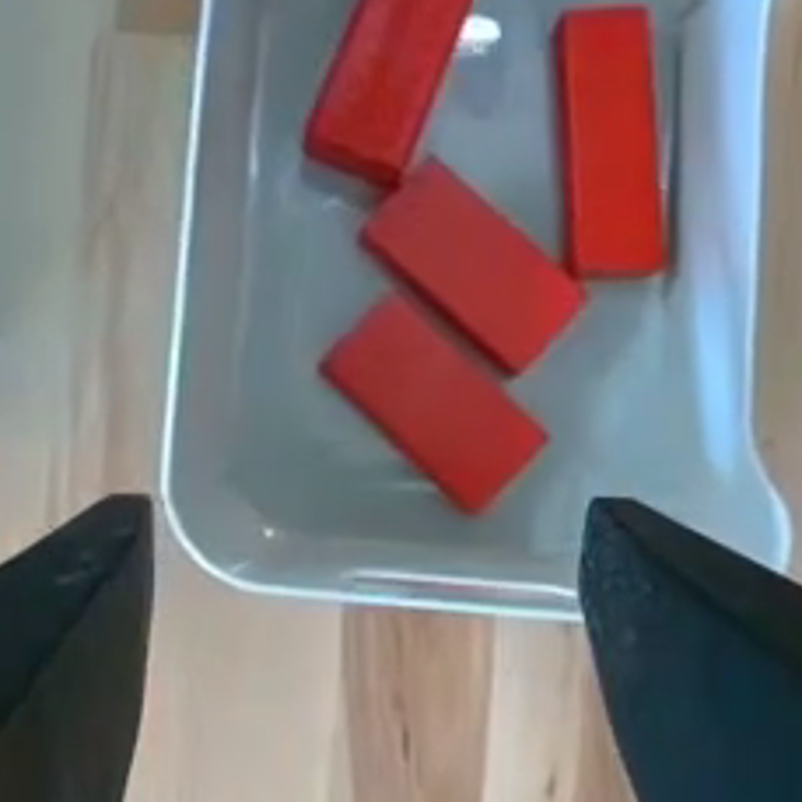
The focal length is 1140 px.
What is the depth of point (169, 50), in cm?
33.7
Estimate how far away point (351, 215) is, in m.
0.330
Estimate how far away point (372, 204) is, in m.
0.330
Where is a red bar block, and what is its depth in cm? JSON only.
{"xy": [607, 68], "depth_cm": 31.7}
